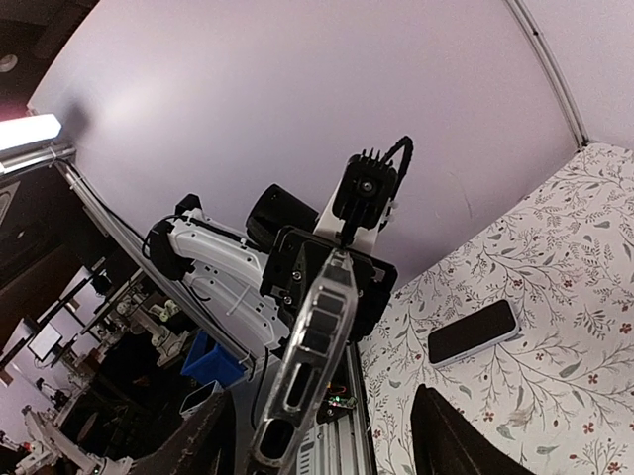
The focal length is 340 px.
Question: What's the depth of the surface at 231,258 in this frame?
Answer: 421 mm

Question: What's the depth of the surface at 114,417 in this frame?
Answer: 2597 mm

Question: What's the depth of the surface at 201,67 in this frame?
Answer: 594 mm

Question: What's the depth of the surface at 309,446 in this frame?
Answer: 498 mm

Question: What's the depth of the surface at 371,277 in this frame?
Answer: 243 mm

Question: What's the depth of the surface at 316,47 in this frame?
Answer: 587 mm

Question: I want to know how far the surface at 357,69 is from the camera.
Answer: 605 mm

